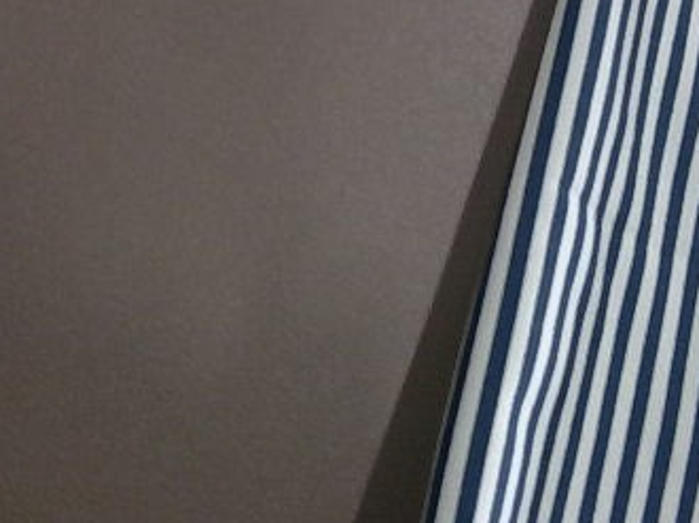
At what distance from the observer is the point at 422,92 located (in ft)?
0.597

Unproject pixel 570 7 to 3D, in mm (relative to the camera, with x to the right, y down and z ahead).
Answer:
(44, -51, 194)

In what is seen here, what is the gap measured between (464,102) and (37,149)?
0.076 metres

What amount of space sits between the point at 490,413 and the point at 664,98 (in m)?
0.075

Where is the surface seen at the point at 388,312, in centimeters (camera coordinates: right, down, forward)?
(0.7, 0.9, 17.5)

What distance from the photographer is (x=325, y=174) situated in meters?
0.174

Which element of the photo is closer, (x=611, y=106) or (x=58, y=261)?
(x=58, y=261)

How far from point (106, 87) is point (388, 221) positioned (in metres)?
0.053

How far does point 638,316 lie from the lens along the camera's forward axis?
0.184 m

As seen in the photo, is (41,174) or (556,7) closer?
(41,174)

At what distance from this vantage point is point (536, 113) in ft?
0.619

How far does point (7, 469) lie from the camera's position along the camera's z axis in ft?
0.496

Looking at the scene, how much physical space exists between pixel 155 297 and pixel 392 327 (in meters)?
0.041

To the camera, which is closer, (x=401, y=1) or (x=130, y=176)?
(x=130, y=176)

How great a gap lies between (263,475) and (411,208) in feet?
0.174

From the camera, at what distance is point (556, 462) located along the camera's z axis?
0.579 feet

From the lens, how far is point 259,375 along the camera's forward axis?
6.52 inches

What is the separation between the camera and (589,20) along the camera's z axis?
0.193m

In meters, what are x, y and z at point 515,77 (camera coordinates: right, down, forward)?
(0.032, -0.036, 0.190)

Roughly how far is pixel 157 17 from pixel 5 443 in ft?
0.235

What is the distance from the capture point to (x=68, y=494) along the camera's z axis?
0.154 m
